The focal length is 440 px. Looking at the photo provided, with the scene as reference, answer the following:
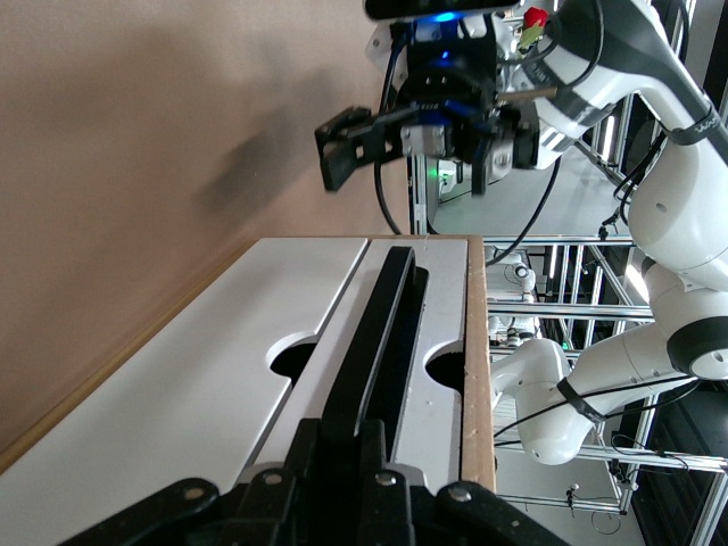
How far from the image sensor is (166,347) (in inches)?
10.20

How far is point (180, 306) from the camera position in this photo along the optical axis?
302 mm

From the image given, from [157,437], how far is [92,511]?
3.6cm

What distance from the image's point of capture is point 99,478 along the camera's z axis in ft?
0.591

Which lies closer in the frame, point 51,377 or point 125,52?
point 51,377

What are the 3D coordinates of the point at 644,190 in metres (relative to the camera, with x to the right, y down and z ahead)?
(0.304, -0.096, 0.480)

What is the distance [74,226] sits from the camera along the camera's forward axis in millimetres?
223

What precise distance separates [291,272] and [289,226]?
17.3 centimetres

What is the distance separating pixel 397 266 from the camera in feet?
0.842

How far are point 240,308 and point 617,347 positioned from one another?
2.151 ft

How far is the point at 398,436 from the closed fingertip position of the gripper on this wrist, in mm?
30

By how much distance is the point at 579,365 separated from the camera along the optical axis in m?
0.771

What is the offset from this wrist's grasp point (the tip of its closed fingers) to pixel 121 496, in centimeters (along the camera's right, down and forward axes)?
(-8.7, 2.4, 0.8)

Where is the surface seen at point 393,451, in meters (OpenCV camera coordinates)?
(0.010, 0.068, 0.174)

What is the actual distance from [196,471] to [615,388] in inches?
28.31

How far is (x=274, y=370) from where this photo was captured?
0.789 feet

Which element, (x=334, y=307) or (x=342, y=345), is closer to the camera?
(x=342, y=345)

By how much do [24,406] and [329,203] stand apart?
1.554 feet

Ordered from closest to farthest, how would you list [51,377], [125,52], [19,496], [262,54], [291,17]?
[19,496] → [51,377] → [125,52] → [262,54] → [291,17]

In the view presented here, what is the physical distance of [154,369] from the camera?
24.1 centimetres

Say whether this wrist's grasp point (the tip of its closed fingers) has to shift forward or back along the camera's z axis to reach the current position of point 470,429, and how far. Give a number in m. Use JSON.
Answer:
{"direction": "forward", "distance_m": 0.022}

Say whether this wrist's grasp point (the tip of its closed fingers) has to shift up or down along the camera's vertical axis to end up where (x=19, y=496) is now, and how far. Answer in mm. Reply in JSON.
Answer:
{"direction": "down", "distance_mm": 24}

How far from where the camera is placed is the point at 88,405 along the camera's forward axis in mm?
217

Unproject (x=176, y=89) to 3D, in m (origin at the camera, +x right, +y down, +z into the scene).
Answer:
(-0.130, -0.128, 0.297)

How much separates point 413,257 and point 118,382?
0.595ft

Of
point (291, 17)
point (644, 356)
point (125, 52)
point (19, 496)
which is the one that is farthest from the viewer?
point (644, 356)

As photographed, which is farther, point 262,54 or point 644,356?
point 644,356
